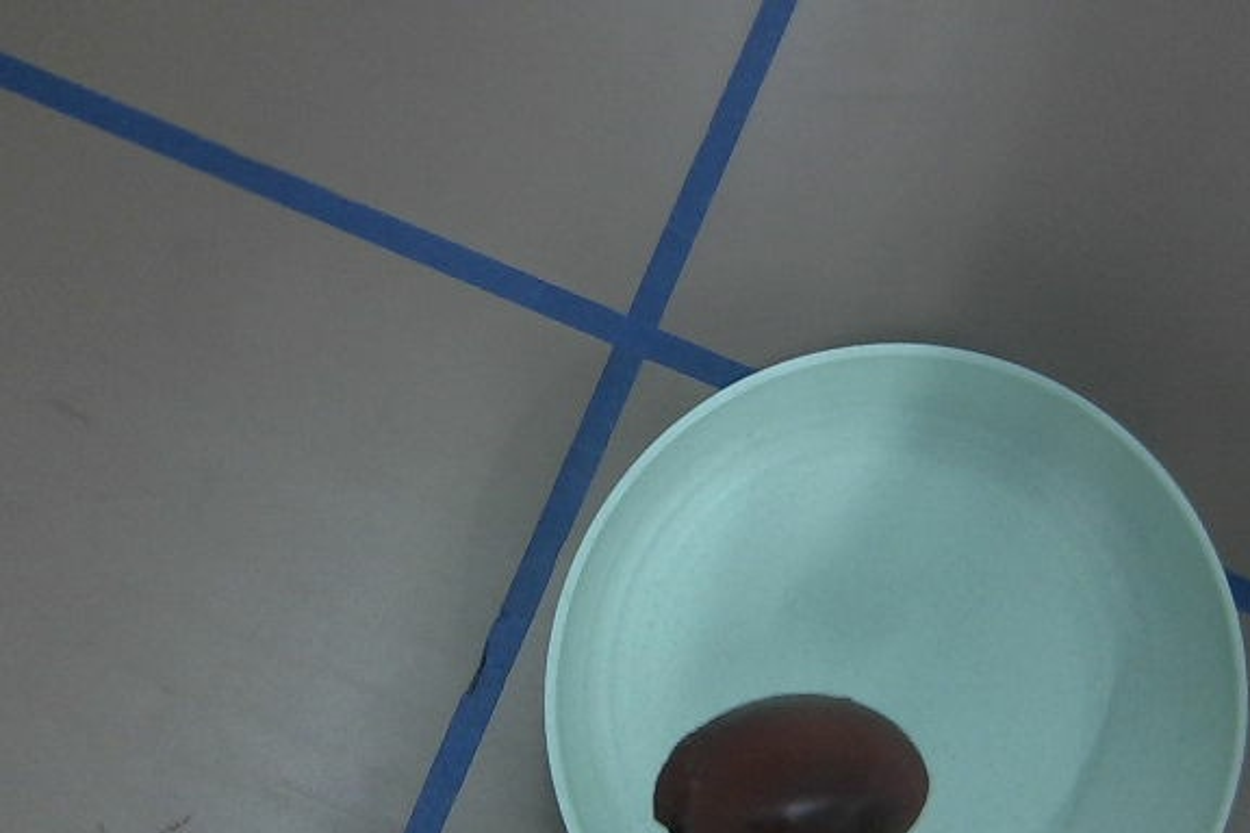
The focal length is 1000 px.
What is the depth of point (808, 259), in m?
0.31
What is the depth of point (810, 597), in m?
0.30
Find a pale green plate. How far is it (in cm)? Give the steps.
Pixel: (908, 530)
Opposite edges: (560, 599), (1243, 711)
Apparent size = sqrt((1243 - 560)^2 + (711 - 599)^2) = 692 px
True size: about 19.6 cm
Distance from the camera = focal length * true size / apparent size = 1000 * 19.6 / 692 = 28.3 cm
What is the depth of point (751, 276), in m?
0.31
